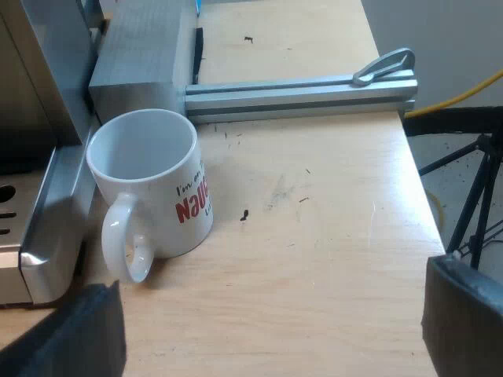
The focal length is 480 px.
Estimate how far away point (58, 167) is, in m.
0.404
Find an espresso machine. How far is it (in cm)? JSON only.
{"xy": [49, 37], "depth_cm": 38.3}
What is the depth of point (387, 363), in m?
0.330
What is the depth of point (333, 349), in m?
0.339
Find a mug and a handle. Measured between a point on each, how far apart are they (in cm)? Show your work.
Mug: pixel (145, 164), depth ~ 41.4 cm
Handle: pixel (115, 224), depth ~ 32.5 cm
Offset in the image plane ~ 4.6 cm
Depth offset = 41.4 - 32.5 = 8.9 cm
Distance = sqrt(offset in the image plane**2 + depth offset**2) = sqrt(4.6**2 + 8.9**2) = 10.0 cm
